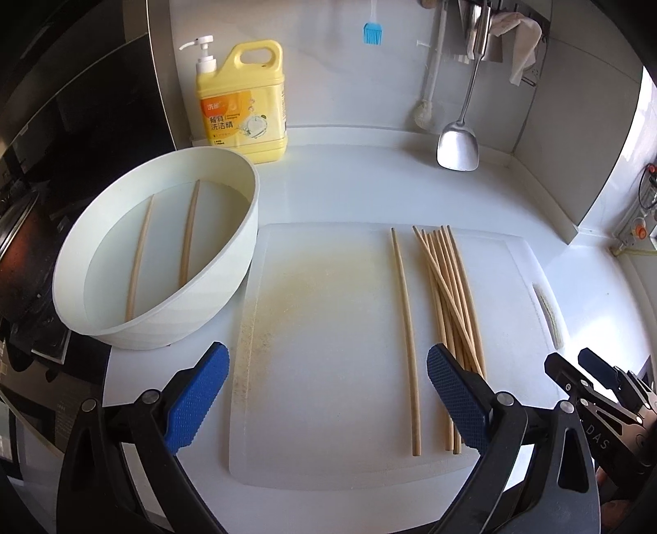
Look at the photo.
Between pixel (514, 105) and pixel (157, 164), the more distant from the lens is pixel (514, 105).
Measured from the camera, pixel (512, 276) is 10.2 inches away.
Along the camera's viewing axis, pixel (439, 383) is 3.6 inches out.
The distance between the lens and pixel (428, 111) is 15.0 inches.
